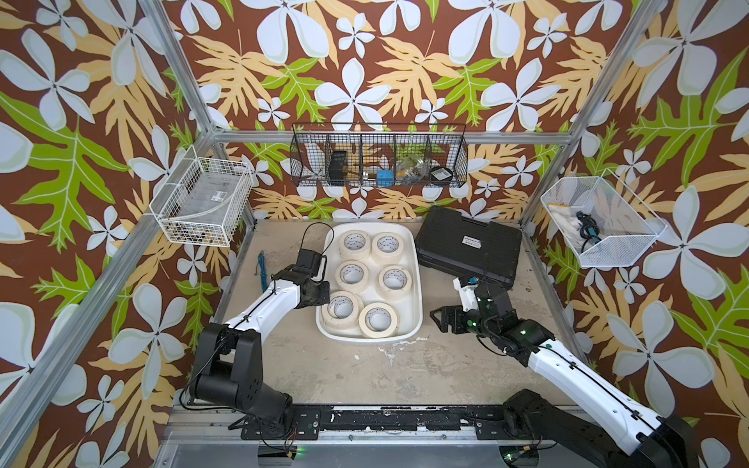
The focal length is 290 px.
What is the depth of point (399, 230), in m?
1.095
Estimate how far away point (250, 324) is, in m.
0.483
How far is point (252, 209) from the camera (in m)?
1.235
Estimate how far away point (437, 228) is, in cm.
113.1
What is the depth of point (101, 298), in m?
0.534
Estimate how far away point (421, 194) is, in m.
1.176
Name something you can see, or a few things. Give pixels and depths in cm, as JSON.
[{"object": "black wire basket", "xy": [332, 160], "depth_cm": 101.5}, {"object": "blue item in basket", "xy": [385, 178], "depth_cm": 96.9}, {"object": "black box in basket", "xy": [337, 160], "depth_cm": 101.8}, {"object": "white wire basket", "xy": [211, 199], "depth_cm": 79.6}]
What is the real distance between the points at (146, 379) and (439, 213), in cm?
106.0
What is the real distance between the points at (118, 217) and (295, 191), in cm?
61.9
